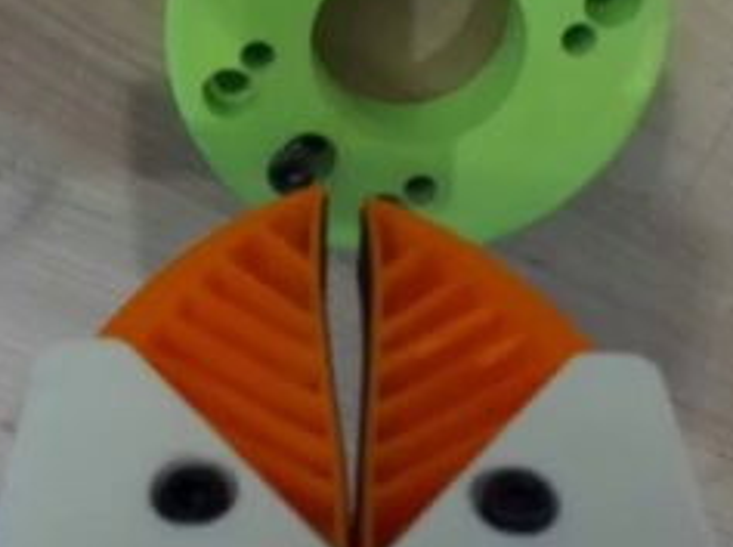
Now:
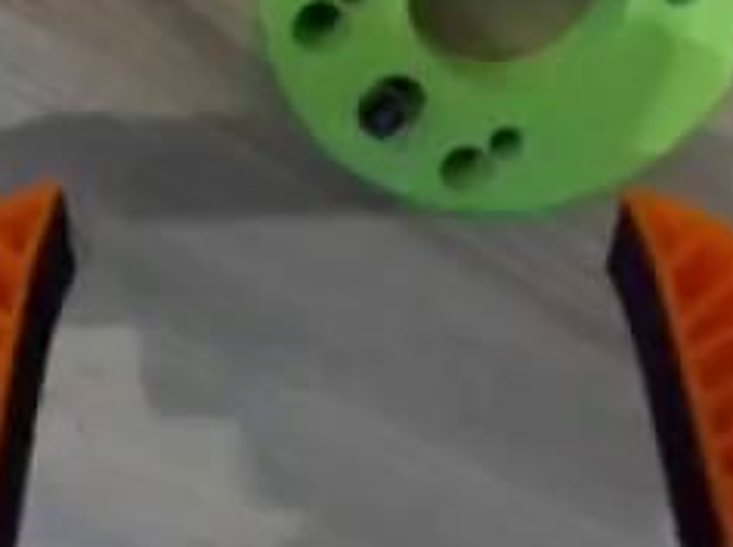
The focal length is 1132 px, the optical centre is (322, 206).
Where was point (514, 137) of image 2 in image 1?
[429, 183]
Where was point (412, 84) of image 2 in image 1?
[323, 142]
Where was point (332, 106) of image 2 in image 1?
[246, 167]
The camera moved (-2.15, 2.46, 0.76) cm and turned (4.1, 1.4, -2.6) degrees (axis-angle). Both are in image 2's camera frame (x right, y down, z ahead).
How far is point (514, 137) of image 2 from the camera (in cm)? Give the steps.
Same point in image 1: (429, 183)
Lens distortion: small
Corrected for the turn = (429, 183) rotated by (-4.1, -1.4, 2.6) degrees = (400, 268)
Disparity in y = 268 - 137 = 131 px
Pixels from centre = 268 - 206 = 62 px
Depth = (focal length · move down - pixels from centre · move ahead) / disparity = (1132 · 2.46 - 62 · 0.76) / 131 = (2784.72 - 47.12) / 131 = 2737.6 / 131 = 20.9 cm
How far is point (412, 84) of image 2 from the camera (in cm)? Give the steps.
Same point in image 1: (323, 142)
Lens distortion: small
Corrected for the turn = (323, 142) rotated by (-4.1, -1.4, 2.6) degrees = (296, 223)
Disparity in y = 223 - 84 = 139 px
Pixels from centre = 223 - 206 = 17 px
Depth = (focal length · move down - pixels from centre · move ahead) / disparity = (1132 · 2.46 - 17 · 0.76) / 139 = (2784.72 - 12.92) / 139 = 2771.8 / 139 = 19.9 cm
